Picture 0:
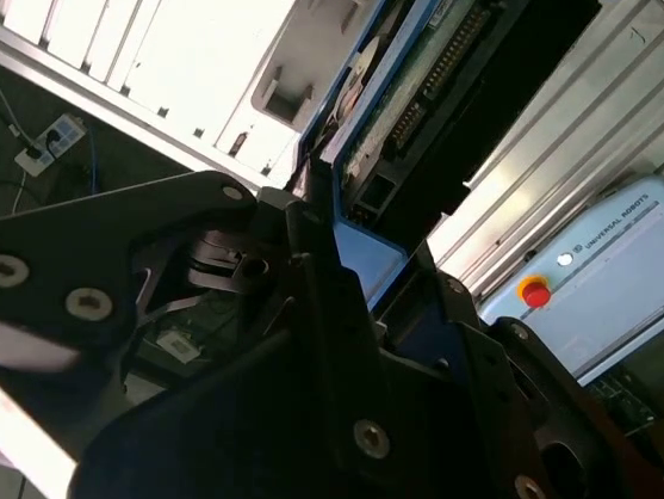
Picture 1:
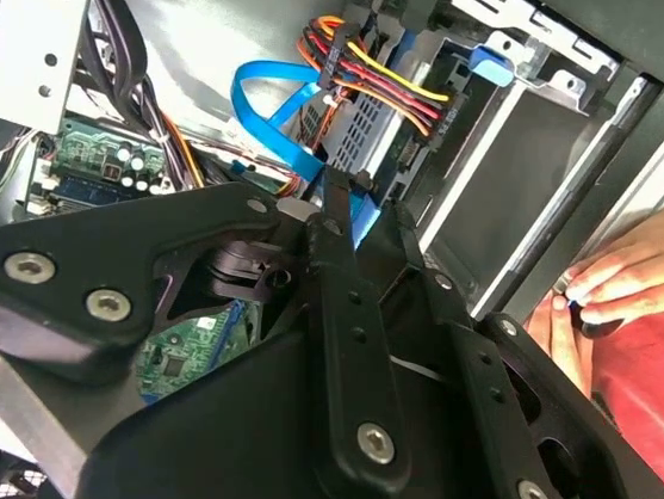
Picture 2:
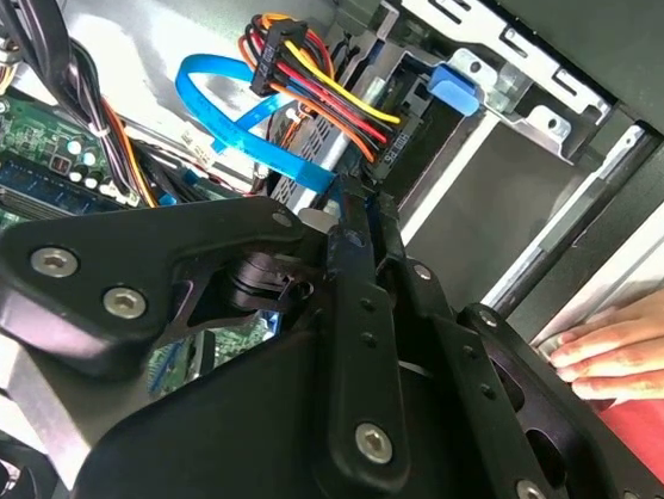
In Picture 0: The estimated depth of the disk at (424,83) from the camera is 0.120 m.
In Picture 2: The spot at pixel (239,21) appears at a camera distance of 0.276 m.
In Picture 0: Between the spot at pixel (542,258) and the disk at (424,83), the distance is 0.468 m.
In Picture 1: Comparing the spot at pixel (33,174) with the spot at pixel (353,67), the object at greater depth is the spot at pixel (33,174).
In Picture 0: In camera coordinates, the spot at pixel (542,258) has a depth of 0.534 m.
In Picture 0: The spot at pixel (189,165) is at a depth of 0.500 m.
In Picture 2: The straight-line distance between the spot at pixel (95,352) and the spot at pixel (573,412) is 0.093 m.
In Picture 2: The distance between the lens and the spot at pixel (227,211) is 0.104 m.
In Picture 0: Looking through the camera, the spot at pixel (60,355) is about 0.065 m away.
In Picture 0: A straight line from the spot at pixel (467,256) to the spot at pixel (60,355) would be 0.555 m long.
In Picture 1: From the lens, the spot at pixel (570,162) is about 0.226 m away.
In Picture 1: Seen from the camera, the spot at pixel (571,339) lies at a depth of 0.471 m.
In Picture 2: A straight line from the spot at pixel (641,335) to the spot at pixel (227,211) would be 0.422 m long.
